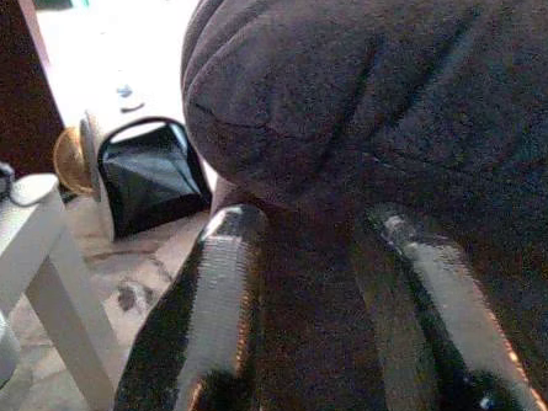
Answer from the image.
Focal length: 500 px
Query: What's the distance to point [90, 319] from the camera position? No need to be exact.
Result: 0.59 m
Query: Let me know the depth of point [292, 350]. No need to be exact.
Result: 0.30 m
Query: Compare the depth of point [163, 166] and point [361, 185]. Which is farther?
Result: point [163, 166]
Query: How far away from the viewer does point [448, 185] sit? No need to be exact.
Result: 0.17 m
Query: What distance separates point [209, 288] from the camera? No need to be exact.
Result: 0.07 m
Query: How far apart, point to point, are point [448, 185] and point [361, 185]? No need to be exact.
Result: 0.03 m
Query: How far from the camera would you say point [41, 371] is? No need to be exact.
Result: 0.75 m
